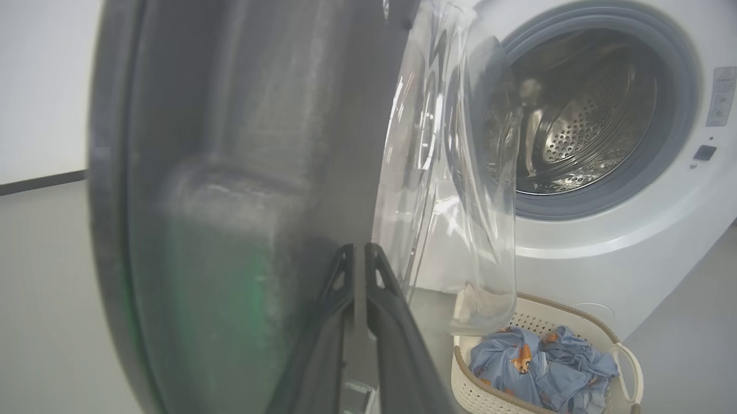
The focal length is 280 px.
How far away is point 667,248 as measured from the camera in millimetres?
448

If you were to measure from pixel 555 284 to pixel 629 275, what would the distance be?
0.12m

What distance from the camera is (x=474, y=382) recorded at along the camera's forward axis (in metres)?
0.42

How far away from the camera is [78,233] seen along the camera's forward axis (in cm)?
85.2

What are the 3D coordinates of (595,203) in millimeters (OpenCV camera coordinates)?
(376, 11, 464)

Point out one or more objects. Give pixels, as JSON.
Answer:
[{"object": "door", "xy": [230, 172]}]

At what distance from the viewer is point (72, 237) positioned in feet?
2.74

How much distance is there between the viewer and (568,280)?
1.755ft

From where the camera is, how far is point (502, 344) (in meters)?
0.52

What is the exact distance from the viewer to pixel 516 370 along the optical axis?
0.47m

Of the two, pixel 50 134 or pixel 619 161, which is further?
pixel 50 134

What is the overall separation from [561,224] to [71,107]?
1.54m

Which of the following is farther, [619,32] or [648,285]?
[648,285]

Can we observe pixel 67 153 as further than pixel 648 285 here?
Yes

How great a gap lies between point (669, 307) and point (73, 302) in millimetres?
1464

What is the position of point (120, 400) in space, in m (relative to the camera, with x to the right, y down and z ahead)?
(-0.442, 0.366, 0.482)

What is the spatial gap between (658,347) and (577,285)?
302 millimetres

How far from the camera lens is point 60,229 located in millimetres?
863
